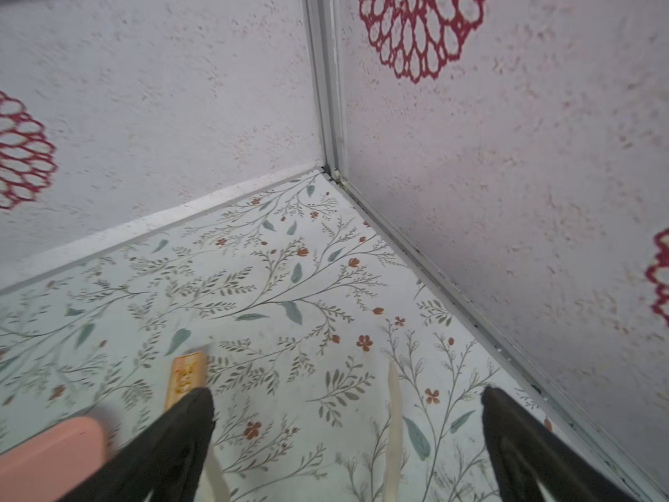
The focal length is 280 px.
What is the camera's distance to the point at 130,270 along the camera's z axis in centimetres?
40.7

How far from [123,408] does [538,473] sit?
1.140ft

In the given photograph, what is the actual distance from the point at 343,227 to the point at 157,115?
0.990 ft

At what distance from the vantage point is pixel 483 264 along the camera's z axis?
328 mm

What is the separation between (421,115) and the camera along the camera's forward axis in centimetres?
32.8

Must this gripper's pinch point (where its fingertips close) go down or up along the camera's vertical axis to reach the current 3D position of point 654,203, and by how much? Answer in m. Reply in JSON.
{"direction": "up", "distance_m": 0.077}

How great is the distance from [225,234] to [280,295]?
0.493 feet

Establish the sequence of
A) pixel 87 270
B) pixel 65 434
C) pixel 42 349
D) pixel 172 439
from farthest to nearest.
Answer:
1. pixel 87 270
2. pixel 42 349
3. pixel 65 434
4. pixel 172 439

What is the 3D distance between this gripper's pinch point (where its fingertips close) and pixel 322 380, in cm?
20.0

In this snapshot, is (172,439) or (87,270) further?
(87,270)

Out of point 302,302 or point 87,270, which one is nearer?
point 302,302

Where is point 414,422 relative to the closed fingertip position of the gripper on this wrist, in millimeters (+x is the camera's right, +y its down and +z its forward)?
(68, 94, 153)

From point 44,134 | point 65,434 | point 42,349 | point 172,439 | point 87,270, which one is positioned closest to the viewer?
point 172,439

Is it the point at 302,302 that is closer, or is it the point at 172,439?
the point at 172,439

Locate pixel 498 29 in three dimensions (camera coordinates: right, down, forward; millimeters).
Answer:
(134, -168, 217)

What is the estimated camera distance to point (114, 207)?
0.453 meters

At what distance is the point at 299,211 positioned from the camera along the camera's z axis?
1.488 feet

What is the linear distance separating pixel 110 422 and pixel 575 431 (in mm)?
444

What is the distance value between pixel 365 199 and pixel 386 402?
1.139 ft

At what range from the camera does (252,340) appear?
31.8 centimetres

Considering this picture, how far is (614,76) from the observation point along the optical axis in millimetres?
166

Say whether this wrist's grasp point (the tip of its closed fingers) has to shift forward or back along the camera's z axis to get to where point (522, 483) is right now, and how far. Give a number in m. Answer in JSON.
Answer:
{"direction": "back", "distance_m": 0.017}

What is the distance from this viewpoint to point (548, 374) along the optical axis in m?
0.297

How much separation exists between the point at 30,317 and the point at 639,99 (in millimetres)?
626

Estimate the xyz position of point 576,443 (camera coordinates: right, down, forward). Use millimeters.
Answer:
(203, 151, 228)

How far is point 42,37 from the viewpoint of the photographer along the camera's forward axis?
0.317 m

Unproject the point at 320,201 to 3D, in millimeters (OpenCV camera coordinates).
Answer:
(-22, -78, 465)
